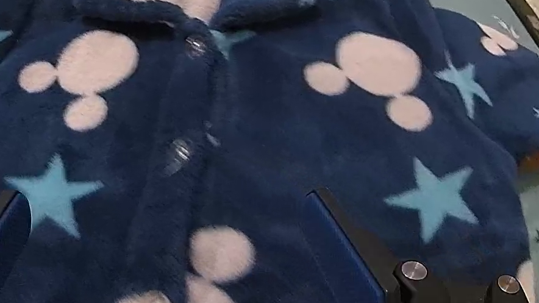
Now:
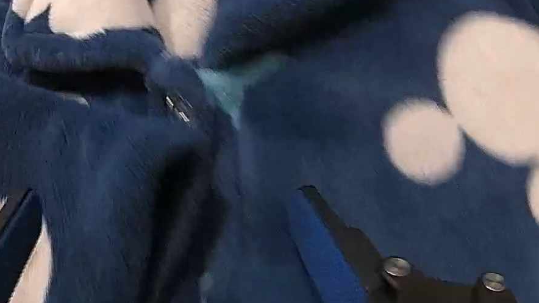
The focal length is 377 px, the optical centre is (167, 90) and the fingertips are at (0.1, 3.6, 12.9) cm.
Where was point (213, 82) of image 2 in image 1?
[216, 36]
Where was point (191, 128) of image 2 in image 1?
[203, 55]
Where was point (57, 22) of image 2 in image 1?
out of view
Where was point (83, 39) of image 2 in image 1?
[140, 2]
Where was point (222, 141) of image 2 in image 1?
[218, 65]
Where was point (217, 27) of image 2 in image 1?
[220, 12]
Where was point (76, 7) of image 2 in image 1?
out of view
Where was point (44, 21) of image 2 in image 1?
out of view
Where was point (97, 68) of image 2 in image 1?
[145, 19]
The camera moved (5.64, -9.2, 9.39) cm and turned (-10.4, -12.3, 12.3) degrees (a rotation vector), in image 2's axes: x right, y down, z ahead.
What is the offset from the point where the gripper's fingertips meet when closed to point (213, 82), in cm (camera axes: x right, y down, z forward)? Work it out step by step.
Match in image 1: (216, 36)
Lens distortion: small
Without the rotation = (216, 36) rotated by (10.4, 12.3, -12.3) degrees = (284, -61)
Shift in y = -61 - 82 = -143 px
Pixels from centre = -61 - 90 = -151 px
Depth = (focal length * move down - pixels from centre * move ahead) / shift = (377 * (-9.2) - (-151) * 9.39) / (-143) = (-3468.4 - (-1417.89)) / (-143) = -2050.51 / (-143) = 14.3 cm
Right of the camera = (x - centre x) * depth / focal length = (213 - 167) * 14.3 / 377 = 1.7 cm
Down from the camera = (y - centre y) * depth / focal length = (82 - 90) * 14.3 / 377 = -0.3 cm
Offset = (right, down, depth) - fingertips = (1.7, -0.3, 14.3) - (0.1, 3.6, 12.9) = (1.6, -3.9, 1.4) cm
Between the fingers? no
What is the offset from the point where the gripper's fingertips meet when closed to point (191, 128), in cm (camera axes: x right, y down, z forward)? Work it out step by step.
Match in image 1: (203, 55)
Lens distortion: small
Without the rotation = (203, 55) rotated by (10.4, 12.3, -12.3) degrees = (273, -36)
Shift in y = -36 - 128 = -164 px
Pixels from centre = -36 - 90 = -126 px
Depth = (focal length * move down - pixels from centre * move ahead) / shift = (377 * (-9.2) - (-126) * 9.39) / (-164) = (-3468.4 - (-1183.14)) / (-164) = -2285.26 / (-164) = 13.9 cm
Right of the camera = (x - centre x) * depth / focal length = (191 - 167) * 13.9 / 377 = 0.9 cm
Down from the camera = (y - centre y) * depth / focal length = (128 - 90) * 13.9 / 377 = 1.4 cm
Offset = (right, down, depth) - fingertips = (0.9, 1.4, 13.9) - (0.1, 3.6, 12.9) = (0.8, -2.2, 1.0) cm
Between the fingers? no
